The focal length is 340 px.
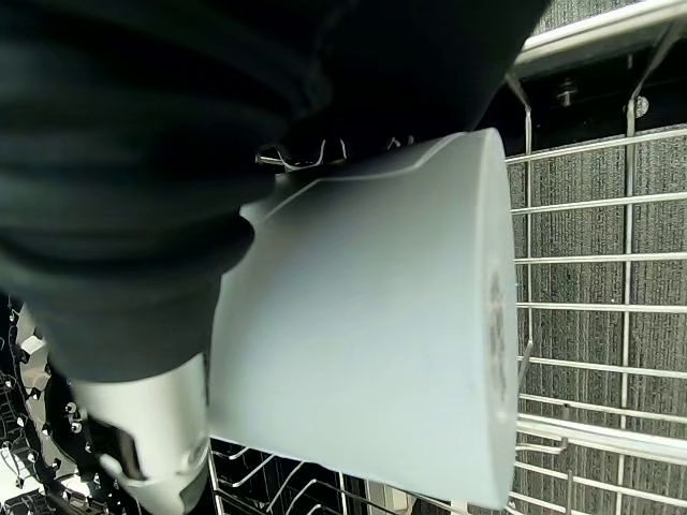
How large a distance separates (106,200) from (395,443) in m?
0.079

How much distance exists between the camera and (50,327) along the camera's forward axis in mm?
63

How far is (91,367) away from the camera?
68 millimetres

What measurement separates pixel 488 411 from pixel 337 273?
0.148 ft

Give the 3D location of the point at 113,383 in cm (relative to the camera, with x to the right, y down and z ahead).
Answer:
(-4.5, 2.2, 7.0)

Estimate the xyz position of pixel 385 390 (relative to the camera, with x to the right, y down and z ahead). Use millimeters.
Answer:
(14, 26, 79)

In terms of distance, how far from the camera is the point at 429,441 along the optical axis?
78 millimetres

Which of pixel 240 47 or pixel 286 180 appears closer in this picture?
pixel 240 47

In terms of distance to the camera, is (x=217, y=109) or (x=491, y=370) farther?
(x=491, y=370)

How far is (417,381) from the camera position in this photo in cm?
7.6

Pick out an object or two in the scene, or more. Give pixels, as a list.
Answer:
- cup (375, 323)
- wire rack (600, 279)

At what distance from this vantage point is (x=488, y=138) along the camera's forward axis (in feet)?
0.254

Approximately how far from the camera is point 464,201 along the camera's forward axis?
7.2 cm

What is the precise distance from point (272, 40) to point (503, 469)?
0.333 ft

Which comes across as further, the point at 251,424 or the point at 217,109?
the point at 251,424

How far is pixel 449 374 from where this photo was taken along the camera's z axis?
0.073 m

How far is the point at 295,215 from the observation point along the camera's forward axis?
89 millimetres

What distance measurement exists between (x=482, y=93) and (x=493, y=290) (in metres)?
0.059
